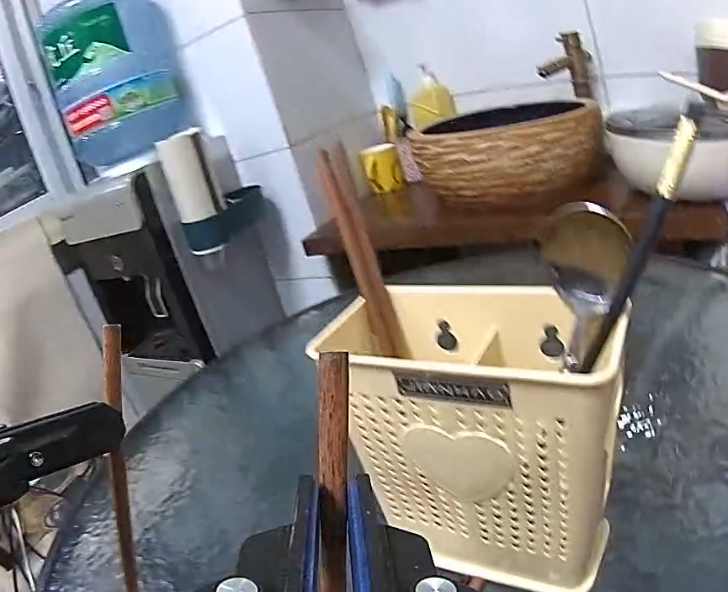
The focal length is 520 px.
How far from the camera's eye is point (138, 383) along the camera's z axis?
1.21 metres

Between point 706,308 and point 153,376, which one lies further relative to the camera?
point 153,376

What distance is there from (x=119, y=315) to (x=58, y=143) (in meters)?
0.47

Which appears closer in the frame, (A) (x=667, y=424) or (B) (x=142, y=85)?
(A) (x=667, y=424)

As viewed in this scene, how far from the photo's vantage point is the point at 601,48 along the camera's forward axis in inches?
39.26

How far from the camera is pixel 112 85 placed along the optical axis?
887 millimetres

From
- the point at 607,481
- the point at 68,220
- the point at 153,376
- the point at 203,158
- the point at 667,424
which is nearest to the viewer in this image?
the point at 607,481

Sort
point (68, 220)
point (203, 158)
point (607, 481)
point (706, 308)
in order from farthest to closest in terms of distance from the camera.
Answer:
1. point (68, 220)
2. point (203, 158)
3. point (706, 308)
4. point (607, 481)

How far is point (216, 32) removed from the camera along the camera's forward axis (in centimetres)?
96.8

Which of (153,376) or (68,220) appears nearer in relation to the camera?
(68,220)

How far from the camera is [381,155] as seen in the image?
1.20m

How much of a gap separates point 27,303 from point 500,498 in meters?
1.13

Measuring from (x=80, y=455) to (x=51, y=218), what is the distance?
3.638 feet

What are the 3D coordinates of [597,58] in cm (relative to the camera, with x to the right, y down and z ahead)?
(53.5, -55.4, 101.4)

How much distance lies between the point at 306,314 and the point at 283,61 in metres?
0.63

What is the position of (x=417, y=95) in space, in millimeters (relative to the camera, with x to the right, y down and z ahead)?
(135, -492, 1201)

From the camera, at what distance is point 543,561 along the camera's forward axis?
23.9cm

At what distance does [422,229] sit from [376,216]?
161mm

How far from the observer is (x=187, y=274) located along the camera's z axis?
99.6 centimetres

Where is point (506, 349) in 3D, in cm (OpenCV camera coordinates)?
(7.6, 2.7, 26.7)

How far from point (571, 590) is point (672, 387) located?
21.2cm

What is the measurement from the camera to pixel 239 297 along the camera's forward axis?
1.13 m

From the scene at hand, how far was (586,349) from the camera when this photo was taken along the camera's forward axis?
0.23 m
